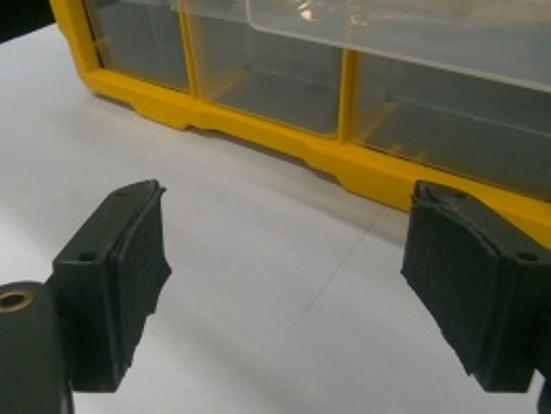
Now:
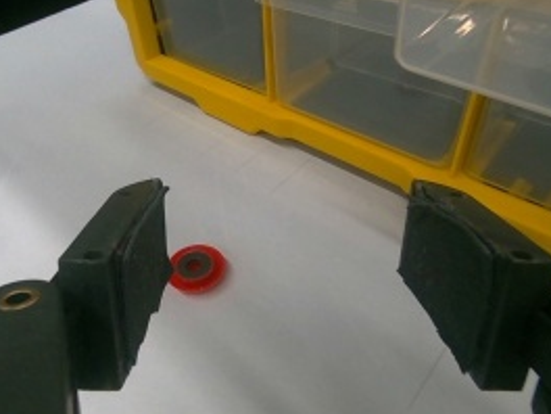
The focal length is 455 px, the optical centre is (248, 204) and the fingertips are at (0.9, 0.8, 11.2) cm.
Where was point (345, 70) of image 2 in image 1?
[261, 73]
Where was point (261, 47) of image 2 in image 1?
[182, 50]
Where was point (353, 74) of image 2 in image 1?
[268, 76]
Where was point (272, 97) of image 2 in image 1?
[196, 95]
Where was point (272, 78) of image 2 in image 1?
[194, 78]
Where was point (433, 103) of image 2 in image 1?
[330, 93]
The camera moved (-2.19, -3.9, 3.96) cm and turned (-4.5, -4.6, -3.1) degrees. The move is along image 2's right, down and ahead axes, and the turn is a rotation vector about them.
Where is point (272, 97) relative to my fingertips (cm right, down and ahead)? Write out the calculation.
Match in image 1: (196, 95)
Lens distortion: small
With the camera's turn undone = (196, 95) rotated by (4.5, 4.6, 3.1) degrees = (239, 55)
Parallax in y = 55 - 97 = -42 px
Pixels from centre = 55 - 204 = -149 px
Depth = (focal length * move down - pixels from centre * move ahead) / parallax = (455 * (-3.9) - (-149) * 3.96) / (-42) = (-1774.5 - (-590.04)) / (-42) = -1184.46 / (-42) = 28.2 cm
Right of the camera = (x - centre x) * depth / focal length = (272 - 248) * 28.2 / 455 = 1.5 cm
Down from the camera = (y - centre y) * depth / focal length = (97 - 204) * 28.2 / 455 = -6.6 cm
From the fingertips = (right, down, depth) - fingertips = (1.5, -6.6, 28.2) - (0.9, 0.8, 11.2) = (0.6, -7.4, 17.0) cm
If I closed now, would that point be between the fingertips? no
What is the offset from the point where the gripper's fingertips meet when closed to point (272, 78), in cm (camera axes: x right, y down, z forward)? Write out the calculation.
Match in image 1: (194, 78)
Lens distortion: small
With the camera's turn undone = (194, 78) rotated by (4.5, 4.6, 3.1) degrees = (238, 38)
Parallax in y = 38 - 78 = -40 px
Pixels from centre = 38 - 204 = -166 px
Depth = (focal length * move down - pixels from centre * move ahead) / parallax = (455 * (-3.9) - (-166) * 3.96) / (-40) = (-1774.5 - (-657.36)) / (-40) = -1117.14 / (-40) = 27.9 cm
Right of the camera = (x - centre x) * depth / focal length = (272 - 248) * 27.9 / 455 = 1.5 cm
Down from the camera = (y - centre y) * depth / focal length = (78 - 204) * 27.9 / 455 = -7.7 cm
From the fingertips = (right, down, depth) - fingertips = (1.5, -7.7, 27.9) - (0.9, 0.8, 11.2) = (0.6, -8.5, 16.7) cm
If I closed now, would that point be between the fingertips? no
